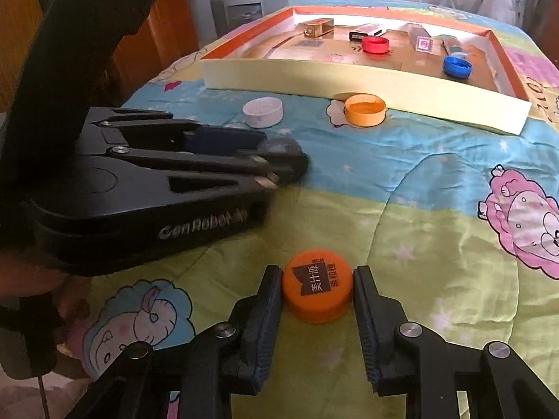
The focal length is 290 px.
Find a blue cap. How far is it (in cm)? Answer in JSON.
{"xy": [456, 67], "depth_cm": 24.3}
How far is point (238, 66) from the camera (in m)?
0.240
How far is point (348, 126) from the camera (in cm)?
20.7
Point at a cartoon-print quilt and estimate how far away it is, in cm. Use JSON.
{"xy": [516, 241], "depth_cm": 13.4}
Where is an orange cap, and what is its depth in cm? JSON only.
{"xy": [316, 281], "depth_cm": 11.3}
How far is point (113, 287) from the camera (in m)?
0.130
